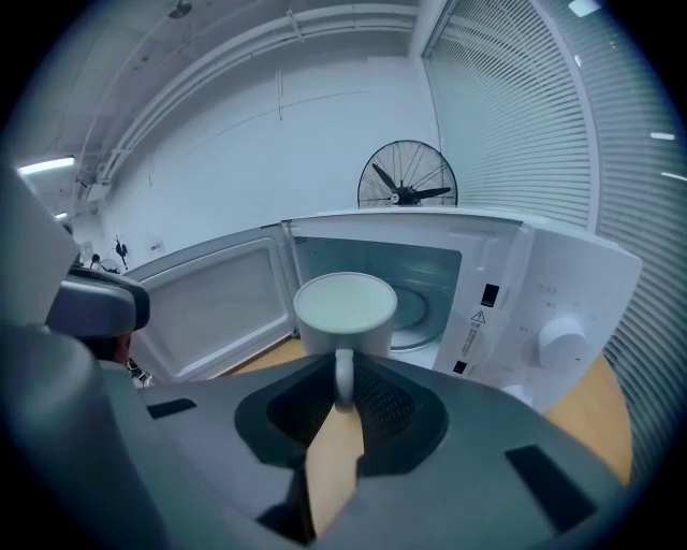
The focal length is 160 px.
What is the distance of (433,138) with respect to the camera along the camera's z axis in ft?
3.173

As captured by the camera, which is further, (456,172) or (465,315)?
(456,172)

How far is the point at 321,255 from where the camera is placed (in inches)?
14.73

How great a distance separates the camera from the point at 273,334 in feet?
1.058

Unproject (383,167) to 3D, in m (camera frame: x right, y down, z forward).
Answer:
(0.278, -0.767, 1.023)

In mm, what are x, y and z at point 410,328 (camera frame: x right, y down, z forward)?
(122, 101, 283)

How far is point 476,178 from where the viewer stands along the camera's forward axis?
705 mm

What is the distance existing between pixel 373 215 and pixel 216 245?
0.783 feet

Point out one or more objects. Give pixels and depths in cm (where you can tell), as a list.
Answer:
- handle (345, 370): 9.7 cm
- glass turntable (413, 313)

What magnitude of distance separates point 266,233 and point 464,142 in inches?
48.58

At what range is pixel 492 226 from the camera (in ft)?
0.332

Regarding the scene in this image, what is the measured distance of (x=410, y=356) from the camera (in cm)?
22.6

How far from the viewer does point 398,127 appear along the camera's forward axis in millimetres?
1052

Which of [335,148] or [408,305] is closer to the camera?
[408,305]

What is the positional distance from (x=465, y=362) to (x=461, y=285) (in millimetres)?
99

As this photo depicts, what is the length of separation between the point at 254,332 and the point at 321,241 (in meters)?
0.245

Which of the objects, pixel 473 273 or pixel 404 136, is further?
pixel 404 136

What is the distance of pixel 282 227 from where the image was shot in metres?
0.290
